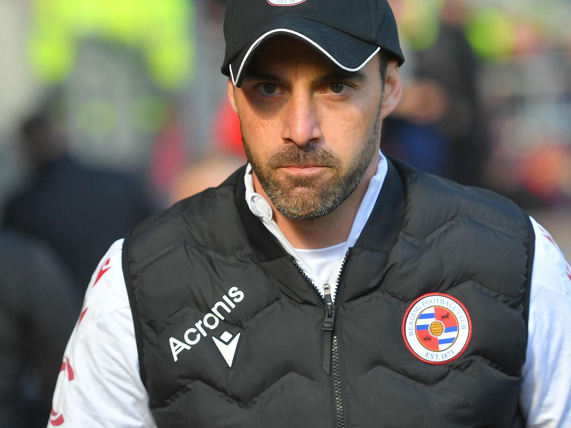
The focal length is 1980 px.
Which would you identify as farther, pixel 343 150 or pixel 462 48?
pixel 462 48

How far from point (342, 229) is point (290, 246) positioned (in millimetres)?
154

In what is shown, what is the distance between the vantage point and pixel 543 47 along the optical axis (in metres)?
26.4

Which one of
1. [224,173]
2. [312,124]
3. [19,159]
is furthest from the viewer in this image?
[19,159]

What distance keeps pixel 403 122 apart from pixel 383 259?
27.3 ft

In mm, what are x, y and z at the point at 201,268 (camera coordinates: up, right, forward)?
(-116, -178, 4240)

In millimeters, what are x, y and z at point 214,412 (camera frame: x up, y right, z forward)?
(-400, -143, 3990)

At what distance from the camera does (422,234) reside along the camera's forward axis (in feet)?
14.2

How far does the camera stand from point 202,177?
8133mm

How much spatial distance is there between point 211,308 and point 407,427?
503 mm

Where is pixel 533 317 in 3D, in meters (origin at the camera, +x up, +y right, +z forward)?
(-0.22, 0.52, 4.16)

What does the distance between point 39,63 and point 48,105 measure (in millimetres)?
332

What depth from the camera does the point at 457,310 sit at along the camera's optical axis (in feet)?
13.7

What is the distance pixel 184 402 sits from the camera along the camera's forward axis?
4.03 m

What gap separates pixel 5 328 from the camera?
6.24 m

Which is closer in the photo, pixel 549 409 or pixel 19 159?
pixel 549 409

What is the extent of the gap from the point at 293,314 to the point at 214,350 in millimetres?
183

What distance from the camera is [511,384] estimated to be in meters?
4.07

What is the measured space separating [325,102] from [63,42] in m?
9.57

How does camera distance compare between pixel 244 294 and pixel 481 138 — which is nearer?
pixel 244 294

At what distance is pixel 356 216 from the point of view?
4.39m

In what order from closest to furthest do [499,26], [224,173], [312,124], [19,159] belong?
[312,124], [224,173], [19,159], [499,26]

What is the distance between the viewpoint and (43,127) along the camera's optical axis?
36.3ft
